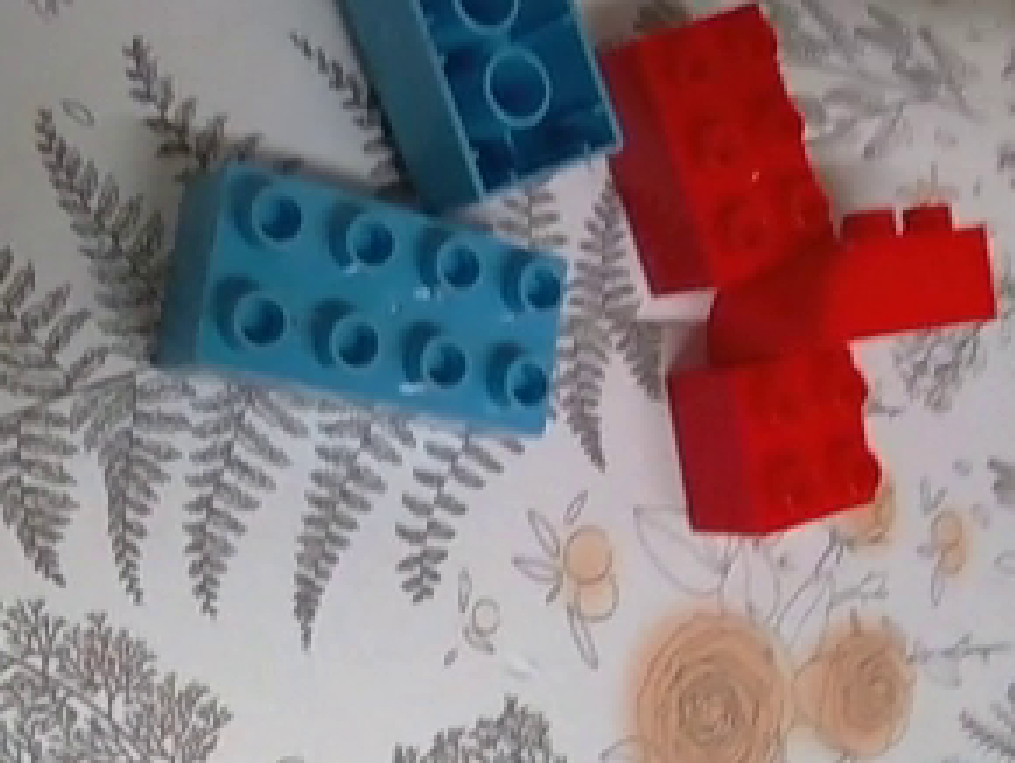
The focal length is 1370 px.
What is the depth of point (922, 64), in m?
0.305
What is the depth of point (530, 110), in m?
0.230
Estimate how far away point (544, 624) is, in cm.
25.0
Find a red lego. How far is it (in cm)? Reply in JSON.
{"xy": [719, 187], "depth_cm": 25.0}
